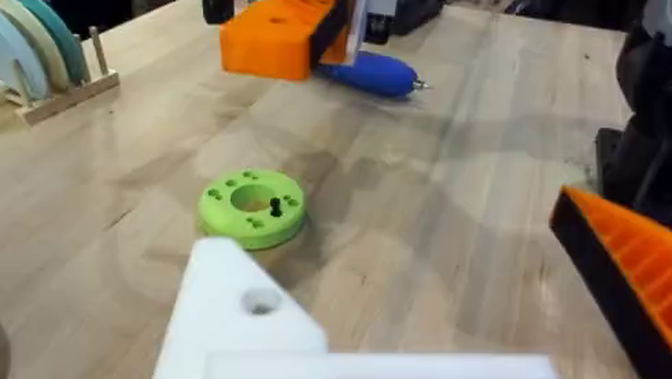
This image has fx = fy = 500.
(1) Along the viewing direction, how far away is the point at [587, 102], in mm?
Solution: 635 millimetres
(2) Between the point at [416, 169] and the blue pen-shaped screwdriver located at [369, 73], which is at greater depth?
Solution: the blue pen-shaped screwdriver located at [369, 73]
(3) From the camera's viewpoint, is the point at [161, 279] closer in than the point at [62, 165]? Answer yes or no.
Solution: yes
